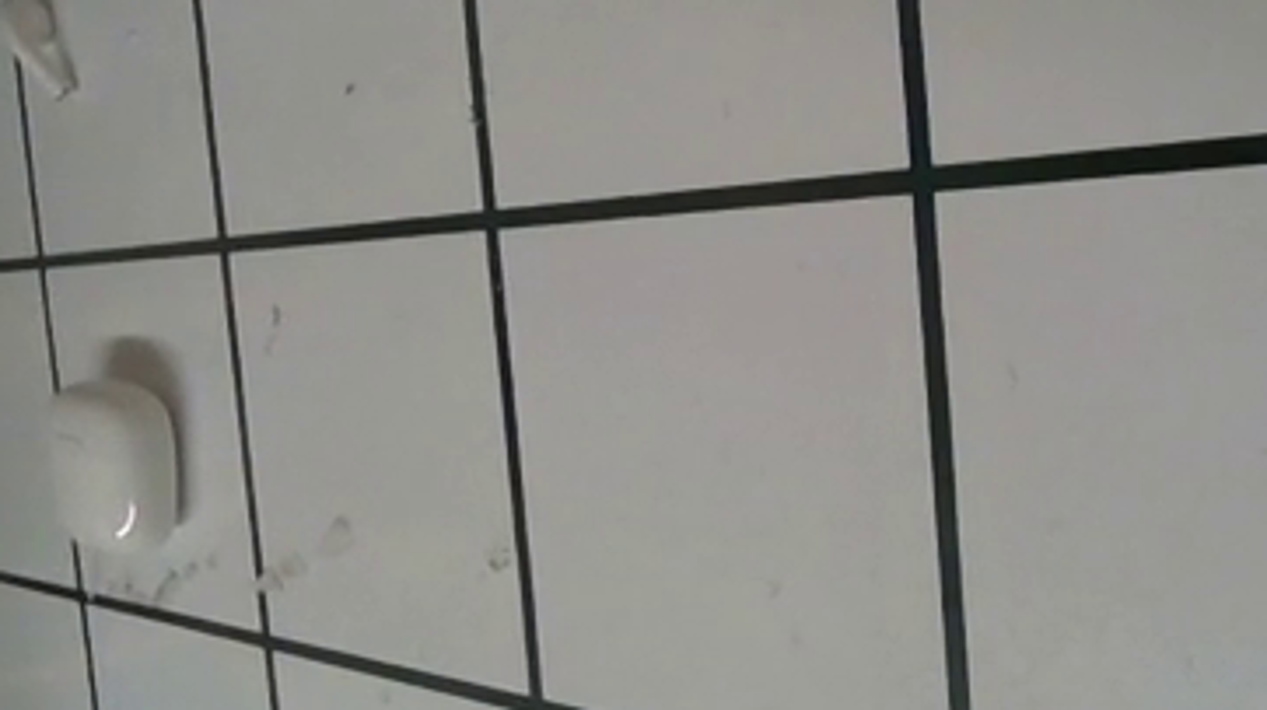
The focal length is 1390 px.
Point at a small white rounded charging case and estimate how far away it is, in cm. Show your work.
Location: (110, 459)
Edges: (100, 375), (132, 554)
Apparent span = √((132 - 100)² + (554 - 375)²) = 182 px
Real span ≈ 4.8 cm
Distance from the camera = focal length × real span / apparent span = 1390 × 4.8 / 182 = 36.7 cm
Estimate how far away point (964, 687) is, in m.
0.218
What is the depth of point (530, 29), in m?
0.264
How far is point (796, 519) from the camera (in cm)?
23.6
